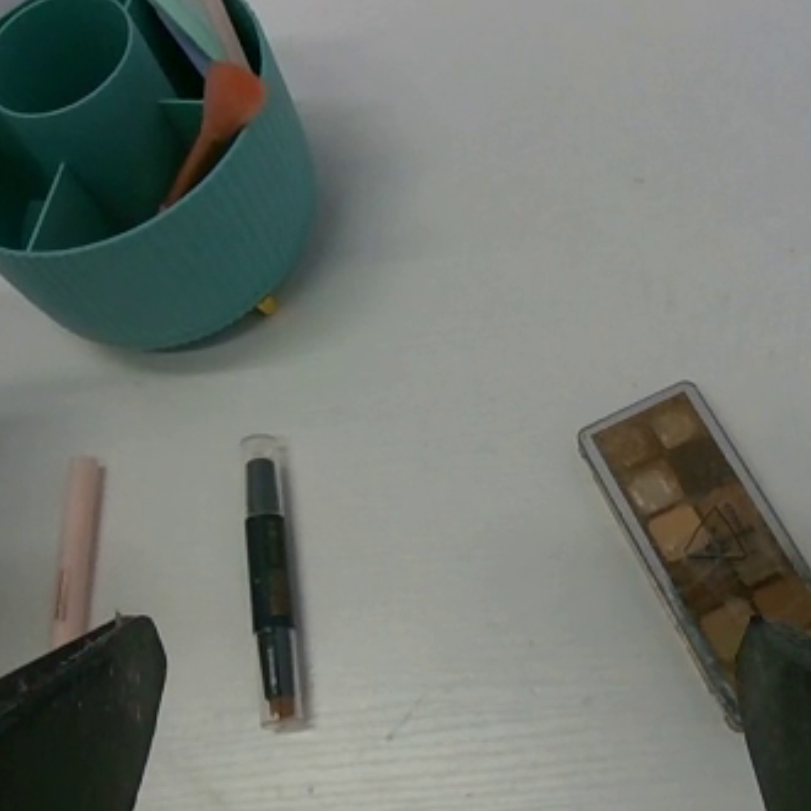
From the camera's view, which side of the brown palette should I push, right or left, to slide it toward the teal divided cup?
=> right
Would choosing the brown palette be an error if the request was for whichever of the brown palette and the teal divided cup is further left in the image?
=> yes
